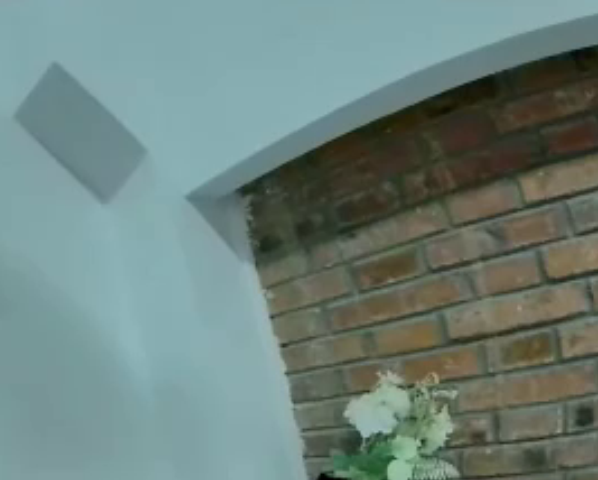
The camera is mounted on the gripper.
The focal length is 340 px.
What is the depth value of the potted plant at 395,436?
0.464 m
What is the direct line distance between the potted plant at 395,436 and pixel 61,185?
0.703 m
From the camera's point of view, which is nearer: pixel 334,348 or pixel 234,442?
pixel 234,442
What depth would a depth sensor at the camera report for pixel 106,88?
0.579 m
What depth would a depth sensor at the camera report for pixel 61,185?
0.539 m
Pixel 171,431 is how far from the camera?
0.510 m
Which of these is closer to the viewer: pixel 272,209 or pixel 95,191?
pixel 95,191
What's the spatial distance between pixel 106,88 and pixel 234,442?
0.685 m
